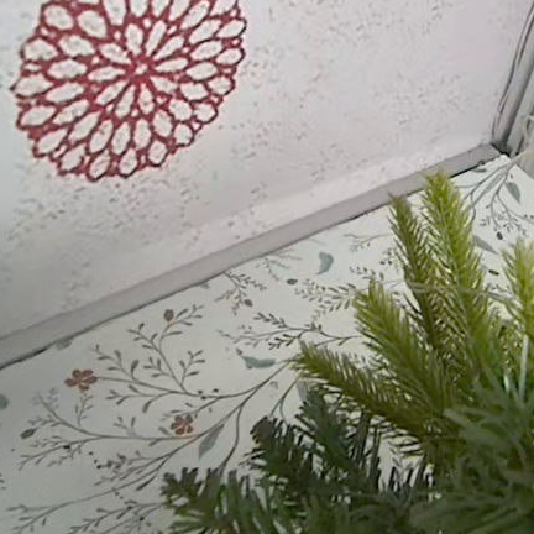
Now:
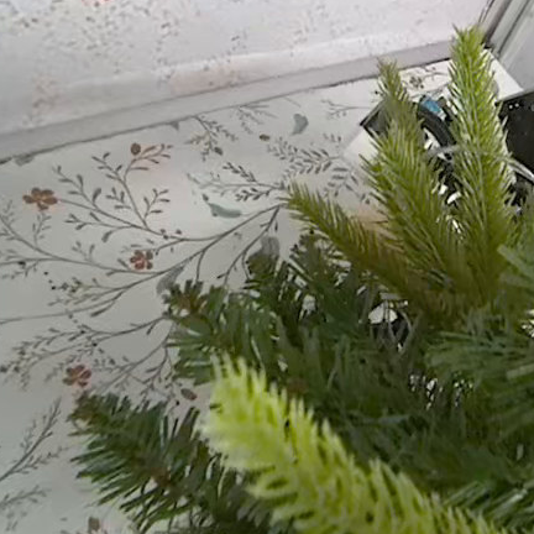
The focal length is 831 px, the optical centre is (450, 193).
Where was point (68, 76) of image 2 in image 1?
[99, 257]
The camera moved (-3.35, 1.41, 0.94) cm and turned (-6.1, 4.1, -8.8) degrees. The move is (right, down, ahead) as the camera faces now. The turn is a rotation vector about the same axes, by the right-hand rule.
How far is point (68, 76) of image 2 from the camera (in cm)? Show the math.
Same point in image 1: (99, 257)
Lens distortion: small, but non-square pixels can throw off triangulation
Depth ~ 58.3 cm
